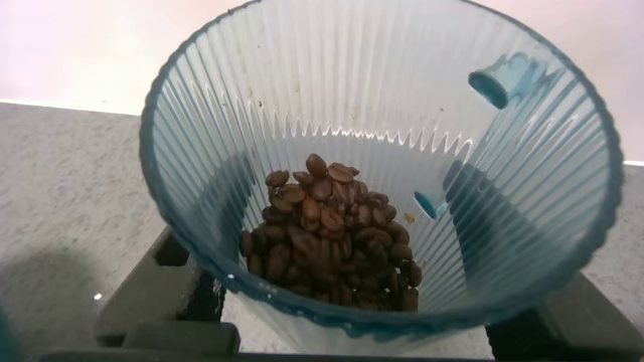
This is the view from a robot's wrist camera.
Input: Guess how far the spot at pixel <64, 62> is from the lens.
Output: 37.9 centimetres
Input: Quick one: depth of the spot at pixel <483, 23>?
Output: 10.8 centimetres
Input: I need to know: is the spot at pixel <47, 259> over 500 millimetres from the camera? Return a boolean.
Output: False
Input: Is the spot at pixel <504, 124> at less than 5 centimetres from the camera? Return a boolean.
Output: False
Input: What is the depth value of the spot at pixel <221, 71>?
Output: 10.7 centimetres
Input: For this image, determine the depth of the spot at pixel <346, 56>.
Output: 13.0 centimetres
